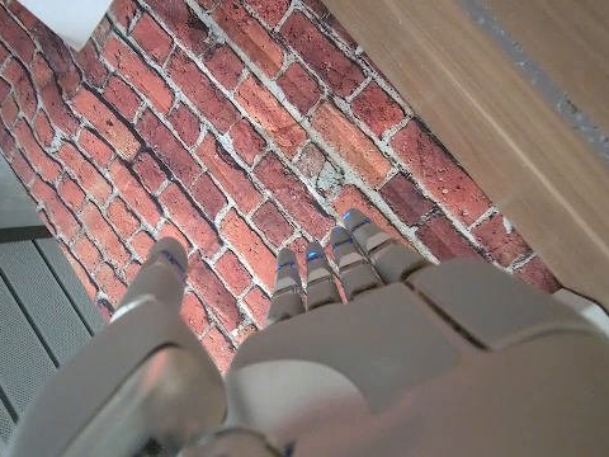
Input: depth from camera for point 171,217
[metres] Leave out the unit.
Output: 0.639
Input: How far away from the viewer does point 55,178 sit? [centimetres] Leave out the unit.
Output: 69.4
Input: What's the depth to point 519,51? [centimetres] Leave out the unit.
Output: 24.3
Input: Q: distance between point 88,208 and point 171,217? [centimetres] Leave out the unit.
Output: 25.1
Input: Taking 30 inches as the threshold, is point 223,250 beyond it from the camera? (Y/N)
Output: N.
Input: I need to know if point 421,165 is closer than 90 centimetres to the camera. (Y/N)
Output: Y.
